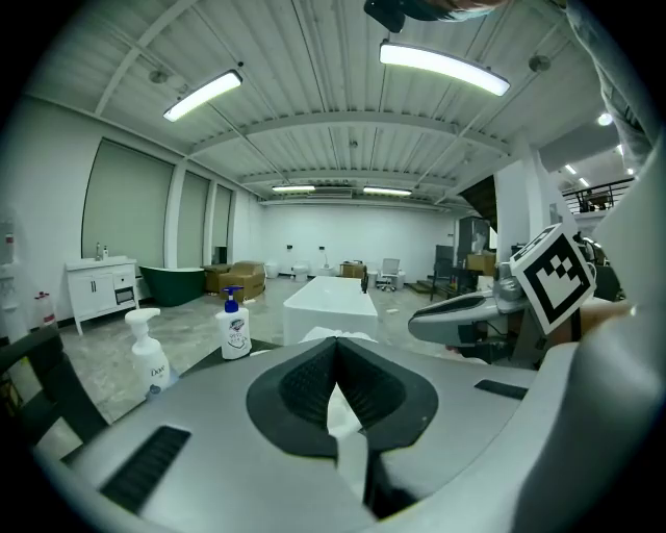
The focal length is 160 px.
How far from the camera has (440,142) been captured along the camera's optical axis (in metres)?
1.908

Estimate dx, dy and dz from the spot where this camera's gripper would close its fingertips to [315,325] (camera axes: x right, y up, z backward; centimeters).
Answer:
(-14.2, -43.5, -104.4)

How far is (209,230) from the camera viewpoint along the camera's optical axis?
3151mm

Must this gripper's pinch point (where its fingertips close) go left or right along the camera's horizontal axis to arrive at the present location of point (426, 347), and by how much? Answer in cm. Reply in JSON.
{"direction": "right", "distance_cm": 104.6}

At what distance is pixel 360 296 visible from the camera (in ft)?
5.213

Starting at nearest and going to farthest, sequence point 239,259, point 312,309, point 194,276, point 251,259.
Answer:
1. point 312,309
2. point 194,276
3. point 239,259
4. point 251,259

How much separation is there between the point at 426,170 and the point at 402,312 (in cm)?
305.8

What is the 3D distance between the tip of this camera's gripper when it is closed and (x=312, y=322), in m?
1.137

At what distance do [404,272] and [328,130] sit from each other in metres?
4.132

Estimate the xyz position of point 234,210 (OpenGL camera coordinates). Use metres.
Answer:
(-2.768, 1.428, -3.896)

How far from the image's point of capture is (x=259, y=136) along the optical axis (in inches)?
84.33

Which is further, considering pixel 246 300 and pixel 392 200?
pixel 392 200

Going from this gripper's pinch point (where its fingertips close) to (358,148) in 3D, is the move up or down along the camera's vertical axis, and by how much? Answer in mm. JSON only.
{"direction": "up", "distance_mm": 2138}

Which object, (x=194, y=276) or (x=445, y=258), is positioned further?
(x=445, y=258)

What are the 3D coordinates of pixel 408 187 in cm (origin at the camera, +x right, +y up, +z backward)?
(192.5, 189.6, -361.5)

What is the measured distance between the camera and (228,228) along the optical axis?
12.939ft

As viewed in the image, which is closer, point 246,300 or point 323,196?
point 246,300

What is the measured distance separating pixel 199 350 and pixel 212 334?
319mm

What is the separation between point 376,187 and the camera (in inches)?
140.39

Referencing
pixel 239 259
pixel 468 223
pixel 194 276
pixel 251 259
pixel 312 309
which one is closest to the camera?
pixel 312 309

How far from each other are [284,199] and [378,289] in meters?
4.101

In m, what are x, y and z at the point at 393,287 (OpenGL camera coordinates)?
(1.711, -0.744, -4.270)

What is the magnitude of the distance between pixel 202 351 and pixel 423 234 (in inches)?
224.94

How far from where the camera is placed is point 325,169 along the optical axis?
3.420 meters

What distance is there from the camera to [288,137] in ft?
7.380

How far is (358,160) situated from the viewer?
9.727ft

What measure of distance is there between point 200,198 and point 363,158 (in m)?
3.743
